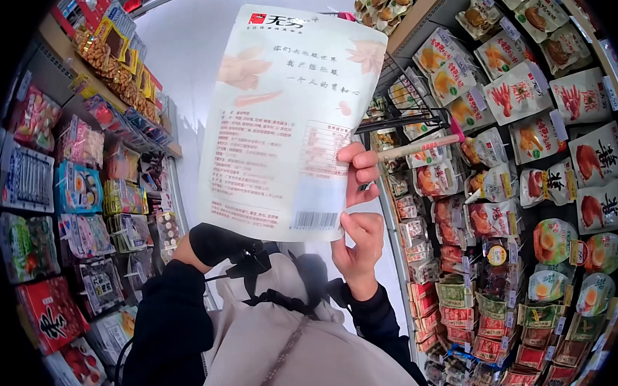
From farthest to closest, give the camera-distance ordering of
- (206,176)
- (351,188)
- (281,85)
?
(351,188), (206,176), (281,85)

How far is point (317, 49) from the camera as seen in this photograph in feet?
0.604

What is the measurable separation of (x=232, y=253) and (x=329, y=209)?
0.165 m

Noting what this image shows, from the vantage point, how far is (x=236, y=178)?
20.0 centimetres

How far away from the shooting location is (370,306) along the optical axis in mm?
304

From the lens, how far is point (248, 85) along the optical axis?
185 millimetres

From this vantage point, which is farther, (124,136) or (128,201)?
(128,201)

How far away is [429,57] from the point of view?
0.746m

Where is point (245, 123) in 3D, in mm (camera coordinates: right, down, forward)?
(-61, -66, 191)

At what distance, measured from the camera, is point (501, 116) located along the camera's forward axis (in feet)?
1.601

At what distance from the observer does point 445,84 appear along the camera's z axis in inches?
28.63

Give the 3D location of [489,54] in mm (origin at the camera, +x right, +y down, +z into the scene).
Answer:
(725, -580, 497)

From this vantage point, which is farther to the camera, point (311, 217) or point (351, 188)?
point (351, 188)

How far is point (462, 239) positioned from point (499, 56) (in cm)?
84.8

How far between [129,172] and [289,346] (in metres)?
1.030

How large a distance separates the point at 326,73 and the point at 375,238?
0.180 metres

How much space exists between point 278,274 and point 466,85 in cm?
96.3

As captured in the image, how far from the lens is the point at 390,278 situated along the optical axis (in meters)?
1.514

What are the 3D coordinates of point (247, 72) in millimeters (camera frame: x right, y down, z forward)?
(-63, -120, 184)

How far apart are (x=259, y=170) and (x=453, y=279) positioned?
121.9 cm

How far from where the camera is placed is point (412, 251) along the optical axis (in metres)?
1.300

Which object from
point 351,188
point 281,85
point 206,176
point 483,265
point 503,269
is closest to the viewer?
point 281,85
